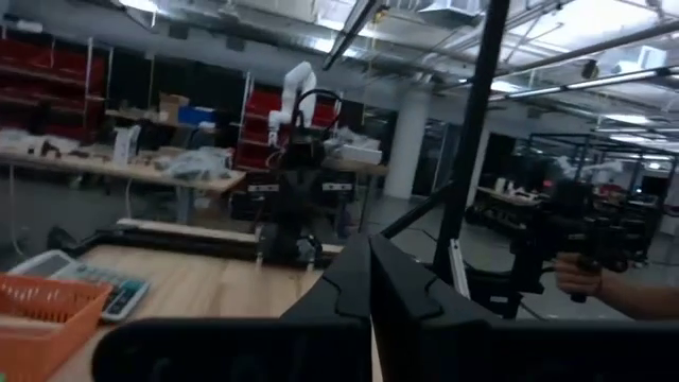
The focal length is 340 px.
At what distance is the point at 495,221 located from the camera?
35.84 inches

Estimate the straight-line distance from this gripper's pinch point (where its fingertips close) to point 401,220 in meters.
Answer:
0.675

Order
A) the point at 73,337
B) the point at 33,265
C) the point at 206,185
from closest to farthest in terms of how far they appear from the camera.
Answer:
the point at 73,337 → the point at 33,265 → the point at 206,185

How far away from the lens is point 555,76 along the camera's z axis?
14.599 feet

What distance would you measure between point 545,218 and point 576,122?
4.746m

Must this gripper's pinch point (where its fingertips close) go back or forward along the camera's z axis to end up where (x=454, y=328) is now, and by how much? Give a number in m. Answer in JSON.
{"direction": "back", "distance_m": 0.060}

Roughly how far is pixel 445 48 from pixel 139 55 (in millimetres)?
3656

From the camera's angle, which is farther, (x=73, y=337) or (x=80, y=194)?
(x=80, y=194)

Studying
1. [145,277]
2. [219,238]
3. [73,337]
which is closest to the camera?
[73,337]

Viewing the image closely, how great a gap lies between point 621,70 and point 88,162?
5.123m

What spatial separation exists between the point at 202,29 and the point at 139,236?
4167mm

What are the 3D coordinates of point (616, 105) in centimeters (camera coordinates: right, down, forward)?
(363.5, -117.4, 449.0)

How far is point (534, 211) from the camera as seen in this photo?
812 mm

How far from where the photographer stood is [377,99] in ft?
15.282

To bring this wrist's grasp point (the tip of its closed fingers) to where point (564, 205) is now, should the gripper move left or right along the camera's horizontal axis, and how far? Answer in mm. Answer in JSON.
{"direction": "right", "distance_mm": 472}

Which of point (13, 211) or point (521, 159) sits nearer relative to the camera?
point (13, 211)

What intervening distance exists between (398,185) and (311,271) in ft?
13.578

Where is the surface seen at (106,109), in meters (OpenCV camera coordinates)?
(-2.501, -0.899, 3.614)

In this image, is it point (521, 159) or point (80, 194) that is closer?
point (80, 194)

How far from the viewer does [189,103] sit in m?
3.835

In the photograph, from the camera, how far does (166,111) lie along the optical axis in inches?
136.58

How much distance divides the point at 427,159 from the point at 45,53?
460.3cm

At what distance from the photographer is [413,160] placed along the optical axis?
4768 mm

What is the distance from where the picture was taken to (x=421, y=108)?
476.0 centimetres

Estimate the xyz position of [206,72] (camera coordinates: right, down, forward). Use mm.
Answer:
(-1607, -1442, 4048)

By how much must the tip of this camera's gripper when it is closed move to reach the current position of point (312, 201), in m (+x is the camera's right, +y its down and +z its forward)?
(-0.059, -0.008, 0.457)

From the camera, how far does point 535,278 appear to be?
0.849 m
